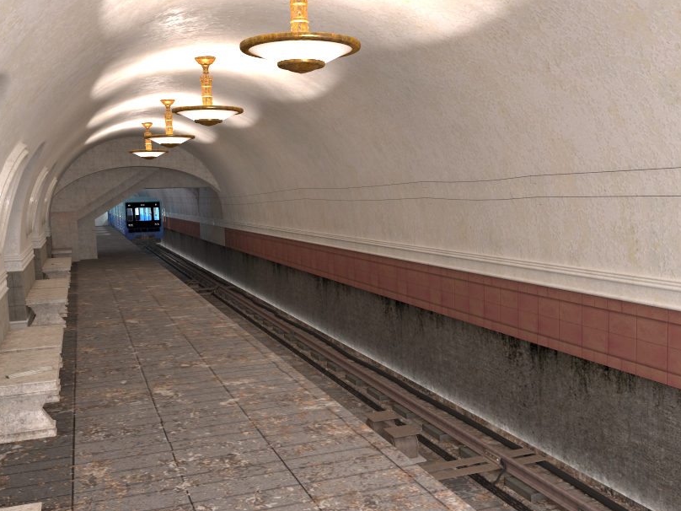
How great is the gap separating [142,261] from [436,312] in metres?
15.8

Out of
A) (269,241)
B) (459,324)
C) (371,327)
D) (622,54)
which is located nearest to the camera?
(622,54)

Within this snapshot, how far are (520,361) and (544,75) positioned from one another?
3.58m

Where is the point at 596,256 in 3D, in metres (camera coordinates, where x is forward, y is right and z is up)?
(7.20, 2.50, -0.01)

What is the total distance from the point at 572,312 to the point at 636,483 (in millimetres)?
1779

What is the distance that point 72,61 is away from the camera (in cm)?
696

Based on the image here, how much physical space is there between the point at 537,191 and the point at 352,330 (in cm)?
717

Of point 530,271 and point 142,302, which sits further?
point 142,302

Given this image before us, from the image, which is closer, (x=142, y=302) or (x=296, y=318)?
(x=142, y=302)

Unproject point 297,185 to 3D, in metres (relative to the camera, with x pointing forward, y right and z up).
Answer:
(16.42, -0.92, 1.53)

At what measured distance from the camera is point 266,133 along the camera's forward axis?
15.7 meters

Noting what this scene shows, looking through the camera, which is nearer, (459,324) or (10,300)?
(459,324)

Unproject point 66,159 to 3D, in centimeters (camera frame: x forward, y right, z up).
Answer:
(1899, -680, 237)

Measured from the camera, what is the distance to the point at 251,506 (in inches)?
194

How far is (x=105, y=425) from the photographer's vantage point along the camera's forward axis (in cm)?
688

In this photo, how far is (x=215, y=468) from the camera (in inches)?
223

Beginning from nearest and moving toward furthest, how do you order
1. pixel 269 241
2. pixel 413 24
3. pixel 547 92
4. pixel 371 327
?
pixel 547 92
pixel 413 24
pixel 371 327
pixel 269 241

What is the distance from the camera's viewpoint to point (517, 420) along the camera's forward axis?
8967 mm

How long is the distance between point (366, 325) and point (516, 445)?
5.49 metres

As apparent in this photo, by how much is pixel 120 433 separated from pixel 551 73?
4963 mm

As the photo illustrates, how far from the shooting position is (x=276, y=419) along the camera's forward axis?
6840mm

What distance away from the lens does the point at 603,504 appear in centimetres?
705

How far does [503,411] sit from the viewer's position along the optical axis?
30.4 feet
